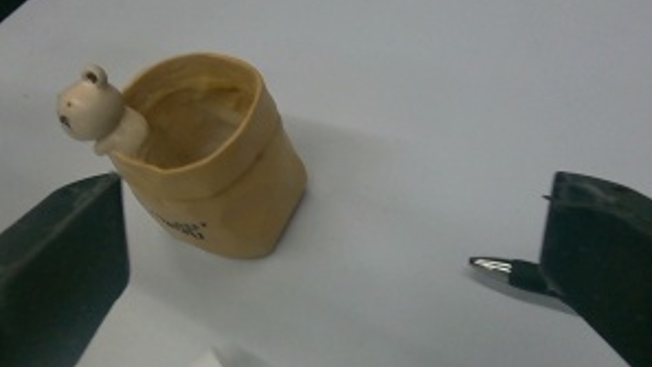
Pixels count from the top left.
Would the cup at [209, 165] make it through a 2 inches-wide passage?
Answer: No.
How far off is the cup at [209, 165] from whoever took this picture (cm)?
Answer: 18.0
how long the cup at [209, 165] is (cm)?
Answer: 10.2
